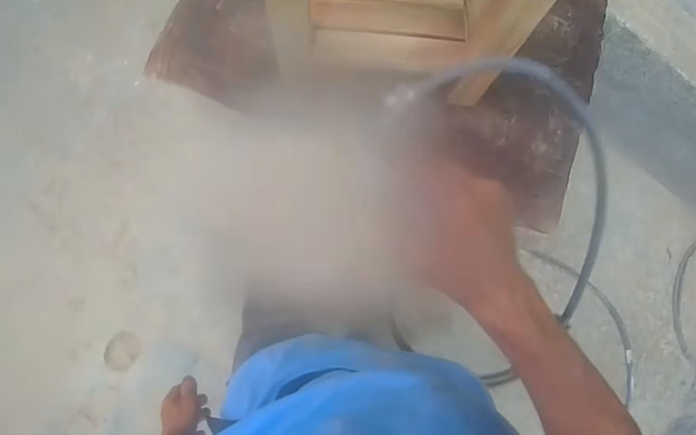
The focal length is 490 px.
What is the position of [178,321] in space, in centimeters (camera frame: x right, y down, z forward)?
(-47.8, 29.8, 131.7)

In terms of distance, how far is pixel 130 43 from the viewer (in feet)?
4.63

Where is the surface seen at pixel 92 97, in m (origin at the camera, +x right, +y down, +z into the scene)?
(-0.802, -0.382, 1.373)

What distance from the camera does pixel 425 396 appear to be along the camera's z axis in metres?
0.41

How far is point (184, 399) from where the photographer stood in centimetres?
61.7

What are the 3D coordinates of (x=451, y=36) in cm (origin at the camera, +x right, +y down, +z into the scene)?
(14.7, -25.0, 64.5)

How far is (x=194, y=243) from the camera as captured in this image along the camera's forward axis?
4.411 ft

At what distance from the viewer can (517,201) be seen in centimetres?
75.2

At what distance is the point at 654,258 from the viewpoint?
4.713 ft

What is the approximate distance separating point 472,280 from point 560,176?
523 millimetres

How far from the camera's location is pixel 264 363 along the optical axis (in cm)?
56.1

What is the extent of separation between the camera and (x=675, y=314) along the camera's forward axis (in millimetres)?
1409

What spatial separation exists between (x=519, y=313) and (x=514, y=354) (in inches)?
1.15

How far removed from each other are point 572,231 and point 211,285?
41.94 inches

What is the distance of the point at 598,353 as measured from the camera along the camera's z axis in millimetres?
1388
